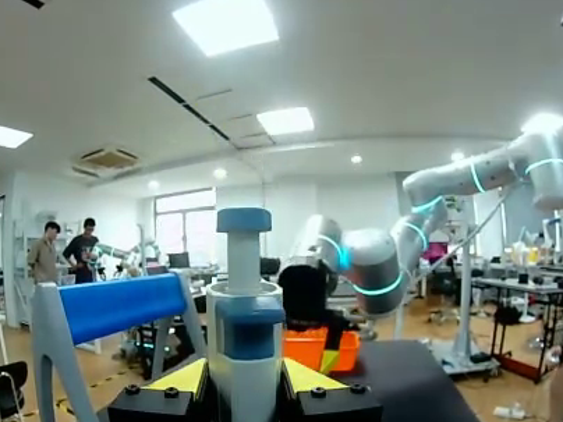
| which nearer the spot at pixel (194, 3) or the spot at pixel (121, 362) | The spot at pixel (194, 3). |
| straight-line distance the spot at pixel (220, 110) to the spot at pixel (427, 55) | 2.22m. |
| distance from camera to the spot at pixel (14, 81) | 1.59m. |
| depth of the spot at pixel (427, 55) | 2.14m. |
